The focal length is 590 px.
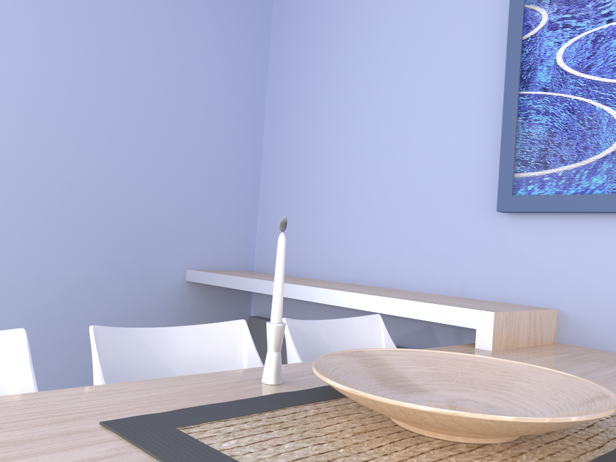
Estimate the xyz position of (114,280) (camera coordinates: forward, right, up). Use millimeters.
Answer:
(2894, -959, -245)

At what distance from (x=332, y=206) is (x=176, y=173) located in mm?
848

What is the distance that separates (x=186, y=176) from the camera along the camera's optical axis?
3.16 metres

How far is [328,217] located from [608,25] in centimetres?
153

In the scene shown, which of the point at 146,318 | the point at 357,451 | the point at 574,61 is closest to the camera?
the point at 357,451

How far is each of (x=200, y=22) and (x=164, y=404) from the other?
265 centimetres

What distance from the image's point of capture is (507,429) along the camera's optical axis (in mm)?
784

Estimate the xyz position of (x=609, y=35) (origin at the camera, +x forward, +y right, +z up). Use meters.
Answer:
(2.02, 1.04, 0.67)

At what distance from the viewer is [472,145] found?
8.09 ft

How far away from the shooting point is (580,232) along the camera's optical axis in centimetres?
211

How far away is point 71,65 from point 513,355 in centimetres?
228

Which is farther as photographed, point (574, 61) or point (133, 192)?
point (133, 192)

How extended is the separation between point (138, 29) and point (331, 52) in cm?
100

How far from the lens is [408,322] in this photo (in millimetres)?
2639

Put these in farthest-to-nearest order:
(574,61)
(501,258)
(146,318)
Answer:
(146,318), (501,258), (574,61)

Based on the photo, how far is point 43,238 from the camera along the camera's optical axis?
8.73 feet

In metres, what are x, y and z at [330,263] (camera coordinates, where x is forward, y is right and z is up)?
(3.03, 0.11, -0.17)

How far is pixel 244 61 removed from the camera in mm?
3404

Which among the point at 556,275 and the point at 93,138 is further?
the point at 93,138

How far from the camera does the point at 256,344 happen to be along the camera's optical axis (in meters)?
3.29

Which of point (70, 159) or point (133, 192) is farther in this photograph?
point (133, 192)

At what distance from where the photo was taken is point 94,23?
2.80 meters

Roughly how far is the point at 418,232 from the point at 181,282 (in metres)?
1.32
